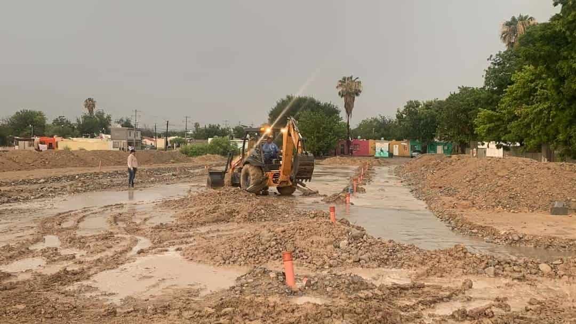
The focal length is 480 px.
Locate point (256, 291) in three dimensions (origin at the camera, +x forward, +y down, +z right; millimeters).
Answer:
(6242, 1676, -411)

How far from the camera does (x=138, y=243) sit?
971 centimetres

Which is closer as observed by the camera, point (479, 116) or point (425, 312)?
point (425, 312)

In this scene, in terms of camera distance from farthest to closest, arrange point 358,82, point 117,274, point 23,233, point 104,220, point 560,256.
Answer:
1. point 358,82
2. point 104,220
3. point 23,233
4. point 560,256
5. point 117,274

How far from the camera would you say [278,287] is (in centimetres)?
627

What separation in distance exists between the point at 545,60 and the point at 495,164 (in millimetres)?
7072

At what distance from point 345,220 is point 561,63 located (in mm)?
9302

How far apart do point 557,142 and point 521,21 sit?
30.6 m

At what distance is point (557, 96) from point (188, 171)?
94.6 ft

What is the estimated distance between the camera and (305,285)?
6348 millimetres

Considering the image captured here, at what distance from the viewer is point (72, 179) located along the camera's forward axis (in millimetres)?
28875

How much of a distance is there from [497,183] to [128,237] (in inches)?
552

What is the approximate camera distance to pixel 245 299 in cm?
575

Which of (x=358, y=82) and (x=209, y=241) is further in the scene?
(x=358, y=82)

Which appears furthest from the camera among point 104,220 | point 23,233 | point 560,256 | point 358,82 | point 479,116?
point 358,82

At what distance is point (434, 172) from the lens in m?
30.7

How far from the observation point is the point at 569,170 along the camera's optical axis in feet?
60.0

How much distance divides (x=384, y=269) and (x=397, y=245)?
1301 mm

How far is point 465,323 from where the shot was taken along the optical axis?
5.32 metres

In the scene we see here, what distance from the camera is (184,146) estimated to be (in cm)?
6706

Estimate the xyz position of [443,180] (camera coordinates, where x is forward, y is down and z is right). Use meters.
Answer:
(24.64, 0.97, 7.95)

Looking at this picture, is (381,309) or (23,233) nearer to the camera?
(381,309)

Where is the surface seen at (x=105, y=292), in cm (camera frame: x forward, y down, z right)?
(644, 174, -243)
